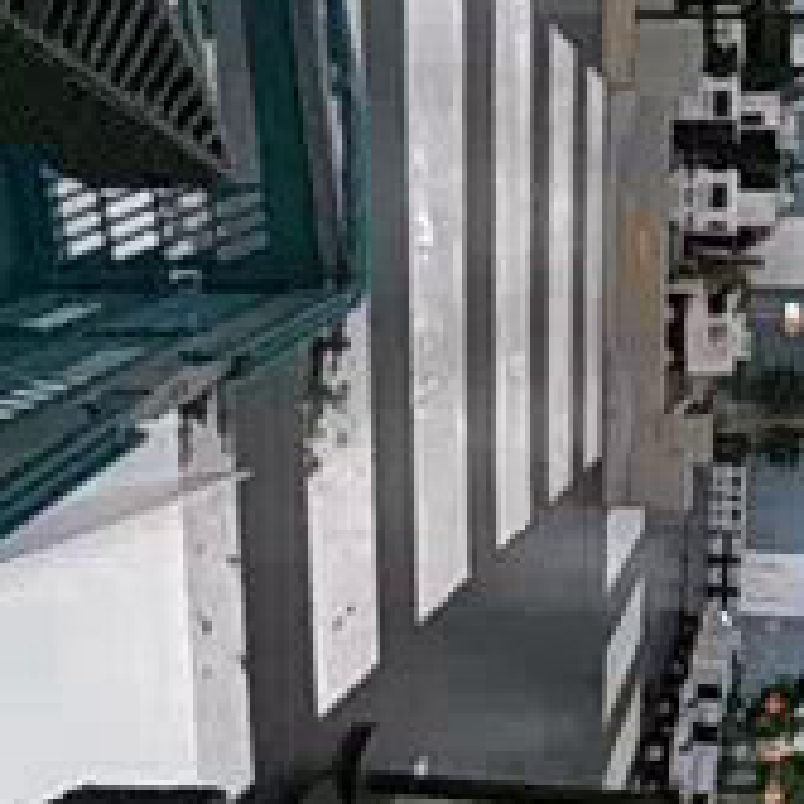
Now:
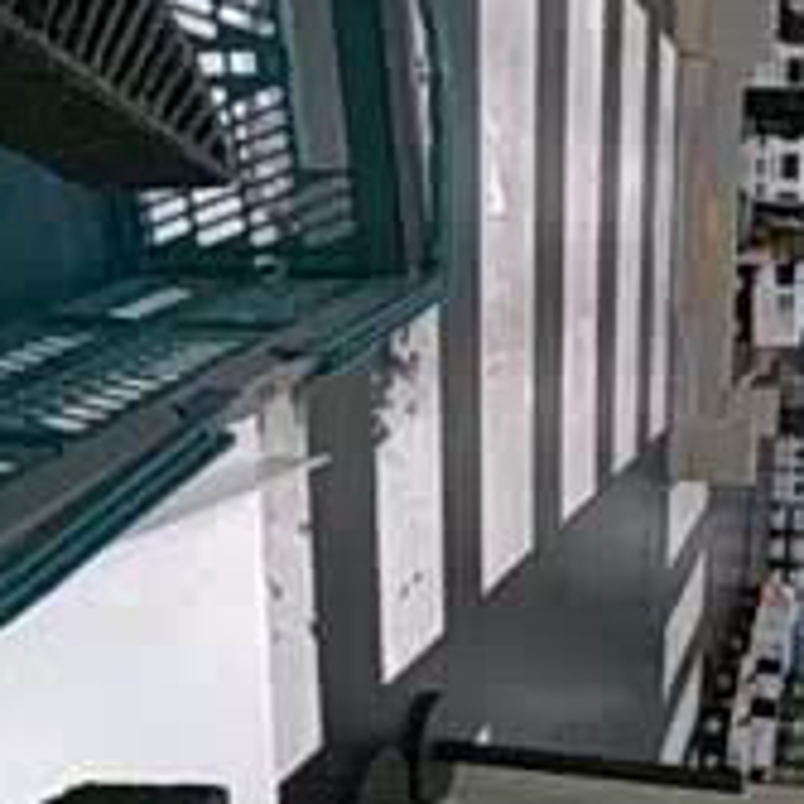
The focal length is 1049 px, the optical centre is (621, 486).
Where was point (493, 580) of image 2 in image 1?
[428, 609]
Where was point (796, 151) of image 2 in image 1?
[724, 181]
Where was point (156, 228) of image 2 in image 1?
[70, 242]
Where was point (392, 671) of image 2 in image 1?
[326, 702]
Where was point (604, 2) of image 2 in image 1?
[531, 36]
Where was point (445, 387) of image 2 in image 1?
[377, 418]
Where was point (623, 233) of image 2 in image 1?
[554, 264]
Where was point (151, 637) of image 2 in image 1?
[68, 652]
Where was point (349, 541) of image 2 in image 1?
[279, 575]
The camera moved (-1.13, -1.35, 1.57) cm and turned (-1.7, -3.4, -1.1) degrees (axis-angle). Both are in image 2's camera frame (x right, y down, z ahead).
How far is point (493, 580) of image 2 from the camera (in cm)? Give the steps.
Same point in image 1: (428, 609)
Lens distortion: small
Without the rotation = (428, 609) rotated by (1.7, 3.4, 1.1) degrees = (490, 573)
Parallax in y = 573 - 580 = -7 px, too small to triangulate
Depth ≈ 343.7 cm
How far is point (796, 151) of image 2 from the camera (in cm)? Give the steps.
Same point in image 1: (724, 181)
Lens distortion: small
Without the rotation = (724, 181) rotated by (1.7, 3.4, 1.1) degrees = (795, 147)
Parallax in y = 147 - 151 = -4 px, too small to triangulate
Depth ≈ 869.6 cm
